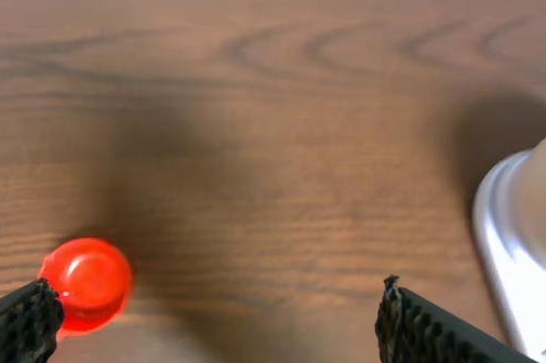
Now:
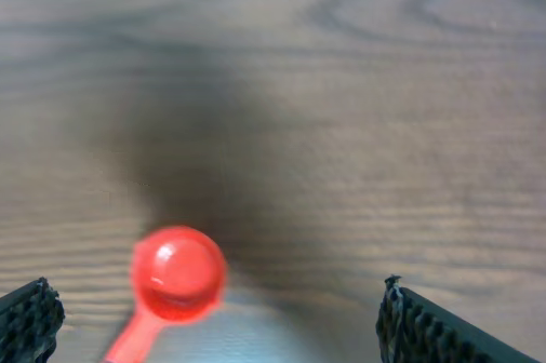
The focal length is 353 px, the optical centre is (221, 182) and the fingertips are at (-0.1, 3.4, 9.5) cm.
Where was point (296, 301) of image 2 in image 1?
[201, 310]
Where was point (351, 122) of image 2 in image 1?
[257, 146]
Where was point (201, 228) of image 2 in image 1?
[111, 241]
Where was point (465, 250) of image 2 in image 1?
[353, 258]
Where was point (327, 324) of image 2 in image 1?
[229, 332]
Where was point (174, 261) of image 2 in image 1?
[83, 274]
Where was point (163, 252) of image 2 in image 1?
[73, 265]
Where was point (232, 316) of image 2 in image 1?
[133, 325]
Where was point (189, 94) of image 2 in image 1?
[107, 117]
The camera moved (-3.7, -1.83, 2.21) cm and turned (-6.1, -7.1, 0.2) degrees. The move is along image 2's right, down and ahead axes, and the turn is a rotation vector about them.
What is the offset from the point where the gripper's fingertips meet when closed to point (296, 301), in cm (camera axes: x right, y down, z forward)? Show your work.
Match in image 1: (201, 310)
Lens distortion: small
Corrected for the turn = (201, 310) rotated by (6.1, 7.1, -0.2) degrees = (245, 269)
Shift in x = 245 - 296 = -51 px
Pixels from centre = 245 - 221 = 24 px
Depth = (focal length * move right - pixels from centre * move ahead) / shift = (353 * (-3.7) - 24 * 2.21) / (-51) = (-1306.1 - 53.04) / (-51) = -1359.14 / (-51) = 26.6 cm
Right of the camera = (x - centre x) * depth / focal length = (296 - 221) * 26.6 / 353 = 5.7 cm
Down from the camera = (y - centre y) * depth / focal length = (301 - 182) * 26.6 / 353 = 9.0 cm
Offset = (right, down, depth) - fingertips = (5.7, 9.0, 26.6) - (-0.1, 3.4, 9.5) = (5.8, 5.6, 17.1) cm
Would the fingertips close on that exact spot? no
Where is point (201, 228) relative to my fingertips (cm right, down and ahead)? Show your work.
Match in image 1: (111, 241)
Lens distortion: small
Corrected for the turn = (111, 241) rotated by (6.1, 7.1, -0.2) degrees = (159, 202)
Shift in x = 159 - 201 = -42 px
Pixels from centre = 159 - 221 = -62 px
Depth = (focal length * move right - pixels from centre * move ahead) / shift = (353 * (-3.7) - (-62) * 2.21) / (-42) = (-1306.1 - (-137.02)) / (-42) = -1169.08 / (-42) = 27.8 cm
Right of the camera = (x - centre x) * depth / focal length = (201 - 221) * 27.8 / 353 = -1.6 cm
Down from the camera = (y - centre y) * depth / focal length = (228 - 182) * 27.8 / 353 = 3.6 cm
Offset = (right, down, depth) - fingertips = (-1.6, 3.6, 27.8) - (-0.1, 3.4, 9.5) = (-1.5, 0.2, 18.3) cm
Would the fingertips close on that exact spot? no
